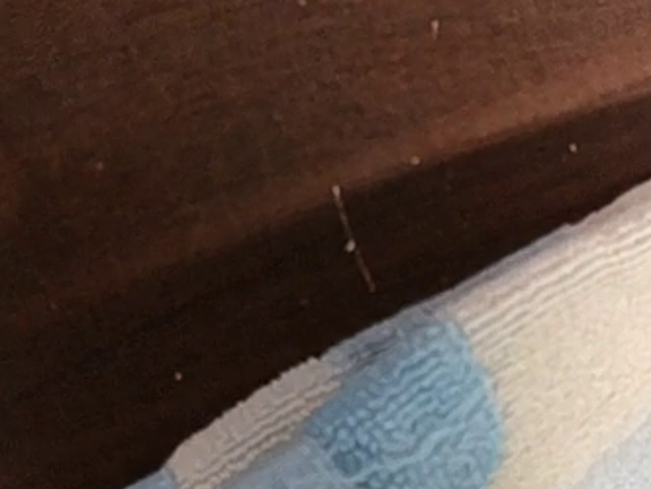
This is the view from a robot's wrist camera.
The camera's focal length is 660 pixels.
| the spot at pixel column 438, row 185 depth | 11.1 centimetres |
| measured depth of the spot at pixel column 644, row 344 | 9.9 centimetres |
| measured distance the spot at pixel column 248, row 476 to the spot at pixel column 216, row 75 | 6.1 centimetres |
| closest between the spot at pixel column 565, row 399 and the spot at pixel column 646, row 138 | the spot at pixel column 565, row 399 |
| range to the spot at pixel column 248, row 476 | 8.2 centimetres |
